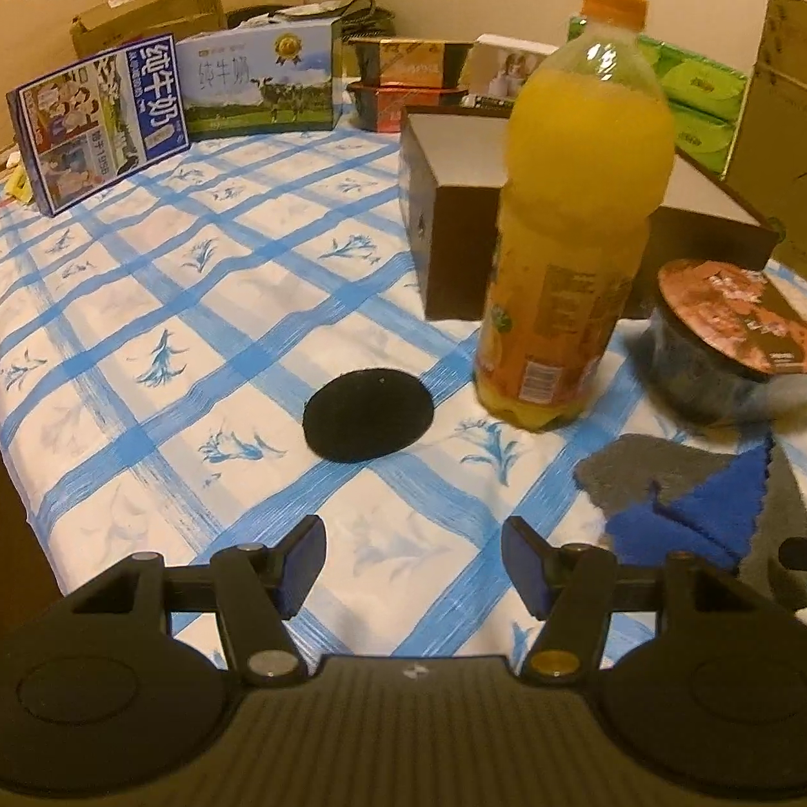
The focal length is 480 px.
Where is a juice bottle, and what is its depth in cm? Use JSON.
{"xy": [589, 146], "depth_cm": 18.3}
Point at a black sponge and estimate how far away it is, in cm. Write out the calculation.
Location: (364, 415)
Edges: (304, 430), (431, 398)
Apparent span = √((431 − 304)² + (430 − 398)²) = 131 px
True span ≈ 8.9 cm
Depth = focal length × true span ÷ apparent span = 480 × 8.9 ÷ 131 = 32.6 cm
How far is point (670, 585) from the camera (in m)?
0.078
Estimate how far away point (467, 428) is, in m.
0.321
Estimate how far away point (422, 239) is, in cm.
37.3
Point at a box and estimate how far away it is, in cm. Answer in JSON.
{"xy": [267, 77], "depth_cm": 63.6}
